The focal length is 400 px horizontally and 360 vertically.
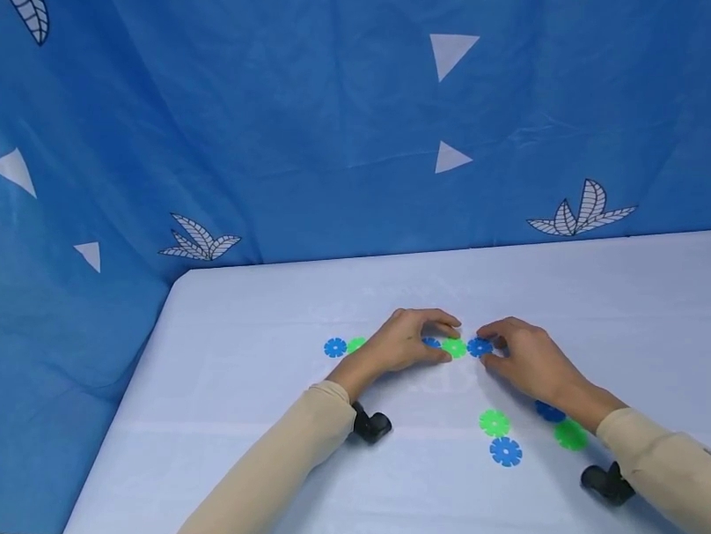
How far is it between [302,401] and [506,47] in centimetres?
46.5

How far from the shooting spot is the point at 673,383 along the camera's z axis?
22.18 inches

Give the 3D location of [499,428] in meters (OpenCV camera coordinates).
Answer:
(0.166, 0.207, 0.483)

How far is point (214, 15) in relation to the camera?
367 millimetres

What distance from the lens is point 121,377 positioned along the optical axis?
58.1 cm

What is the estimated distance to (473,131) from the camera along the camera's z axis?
0.503m

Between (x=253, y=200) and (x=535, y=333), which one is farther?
(x=253, y=200)

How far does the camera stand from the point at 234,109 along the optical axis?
17.63 inches

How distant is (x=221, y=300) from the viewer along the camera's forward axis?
66.0 centimetres

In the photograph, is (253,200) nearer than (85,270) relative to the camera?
No

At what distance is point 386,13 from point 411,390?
1.547ft

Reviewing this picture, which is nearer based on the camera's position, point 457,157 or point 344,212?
point 457,157

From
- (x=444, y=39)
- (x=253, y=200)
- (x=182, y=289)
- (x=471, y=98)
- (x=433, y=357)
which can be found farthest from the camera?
(x=182, y=289)

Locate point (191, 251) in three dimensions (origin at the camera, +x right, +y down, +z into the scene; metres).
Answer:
(-0.289, -0.030, 0.699)

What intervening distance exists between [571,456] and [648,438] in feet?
0.415

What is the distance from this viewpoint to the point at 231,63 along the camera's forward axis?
1.325 feet

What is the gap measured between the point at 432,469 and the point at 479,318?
0.226 meters

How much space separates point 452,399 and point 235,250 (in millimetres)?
434

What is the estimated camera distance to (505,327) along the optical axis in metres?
0.498

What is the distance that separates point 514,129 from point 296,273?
409mm

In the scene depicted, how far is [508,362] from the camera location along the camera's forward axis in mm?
472

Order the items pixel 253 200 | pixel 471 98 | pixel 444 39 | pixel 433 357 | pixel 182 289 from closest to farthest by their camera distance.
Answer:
pixel 444 39, pixel 471 98, pixel 433 357, pixel 253 200, pixel 182 289

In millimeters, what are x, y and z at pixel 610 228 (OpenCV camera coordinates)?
(395, -66, 640)
